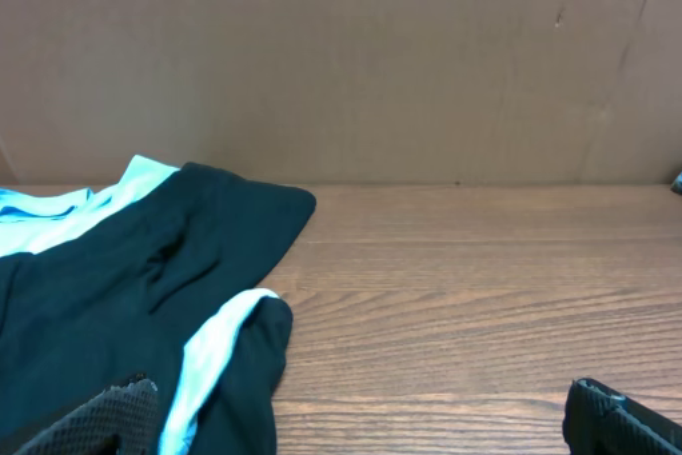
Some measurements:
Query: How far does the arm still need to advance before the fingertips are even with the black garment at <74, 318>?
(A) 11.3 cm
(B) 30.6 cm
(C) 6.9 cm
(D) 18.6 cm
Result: D
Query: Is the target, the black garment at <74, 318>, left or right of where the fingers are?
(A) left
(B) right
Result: A
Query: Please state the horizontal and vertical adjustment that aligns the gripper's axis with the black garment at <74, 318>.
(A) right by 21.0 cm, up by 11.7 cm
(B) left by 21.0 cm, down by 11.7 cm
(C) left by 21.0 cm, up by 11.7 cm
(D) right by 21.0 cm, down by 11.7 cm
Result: B
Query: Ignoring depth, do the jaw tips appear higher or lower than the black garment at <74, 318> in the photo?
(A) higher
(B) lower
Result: B
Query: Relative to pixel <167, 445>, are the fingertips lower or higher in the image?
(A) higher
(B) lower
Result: A
